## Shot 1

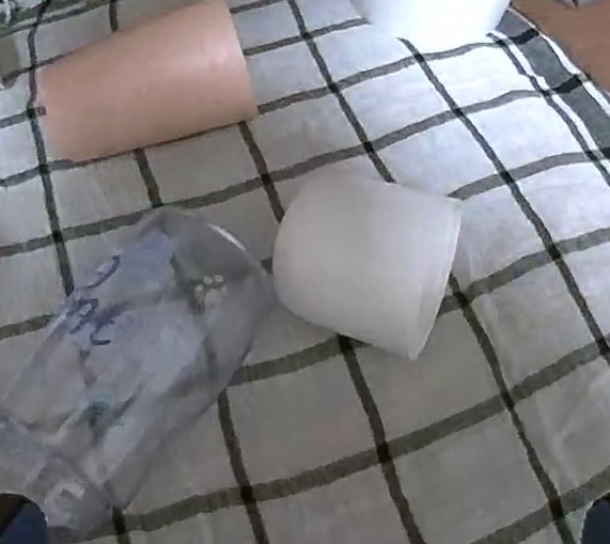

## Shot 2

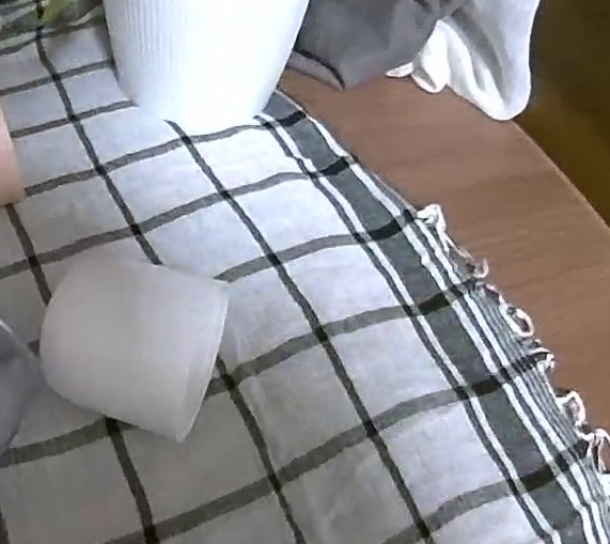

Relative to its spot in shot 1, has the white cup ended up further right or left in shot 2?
Left
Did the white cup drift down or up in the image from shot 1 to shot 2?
Down
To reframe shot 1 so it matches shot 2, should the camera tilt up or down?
Up
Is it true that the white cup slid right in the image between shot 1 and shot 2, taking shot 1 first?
No
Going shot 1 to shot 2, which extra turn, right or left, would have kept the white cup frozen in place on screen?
Left
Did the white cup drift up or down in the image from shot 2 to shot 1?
Up
